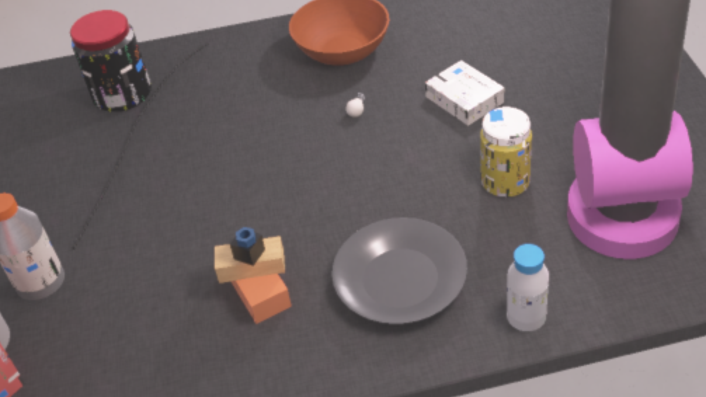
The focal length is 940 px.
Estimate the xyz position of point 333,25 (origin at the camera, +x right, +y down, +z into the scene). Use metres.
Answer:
(-0.030, -0.262, 1.418)

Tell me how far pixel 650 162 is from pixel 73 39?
76.5 centimetres

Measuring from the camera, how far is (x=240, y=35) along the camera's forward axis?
1.445 meters

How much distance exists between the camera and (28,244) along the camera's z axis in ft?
3.493

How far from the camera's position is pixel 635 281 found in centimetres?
104.8

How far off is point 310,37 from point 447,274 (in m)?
0.494

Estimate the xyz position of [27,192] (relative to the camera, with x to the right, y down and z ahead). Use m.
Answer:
(-0.423, -0.008, 1.249)

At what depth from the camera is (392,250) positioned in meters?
1.111

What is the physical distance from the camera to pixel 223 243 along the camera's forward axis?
1152 mm

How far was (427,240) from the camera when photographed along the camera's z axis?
110.6 cm

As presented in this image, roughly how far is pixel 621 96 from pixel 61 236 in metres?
0.696

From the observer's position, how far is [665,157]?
0.991 metres

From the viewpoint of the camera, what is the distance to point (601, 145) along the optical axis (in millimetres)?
998
